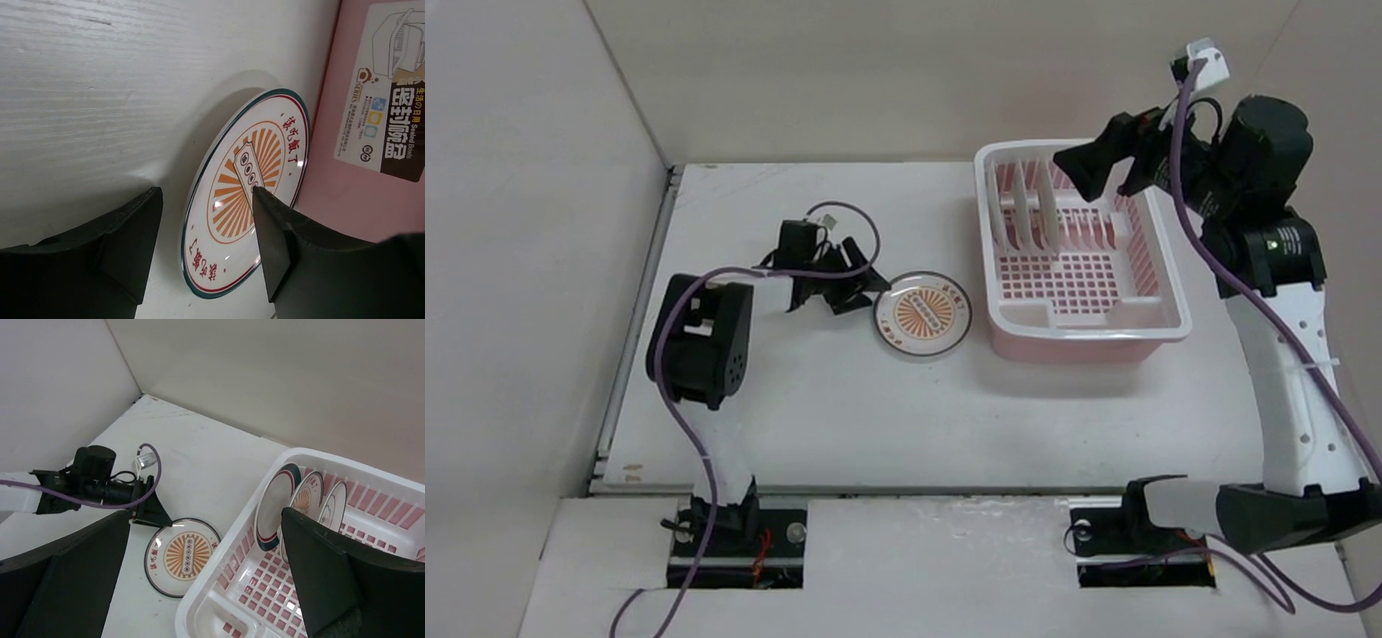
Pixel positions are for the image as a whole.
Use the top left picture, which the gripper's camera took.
What is the depth value of the printed label at 392,87 (cm)?
Around 23.4 cm

How much farther from the viewer is point 380,98 than point 282,245 (cm)?
Around 16.1 cm

Please identify which of the plate at 242,200 and point 156,217 is nearest the camera.
Point 156,217

Which is nearer to us in this shot, point 269,268 or point 265,133?
Point 269,268

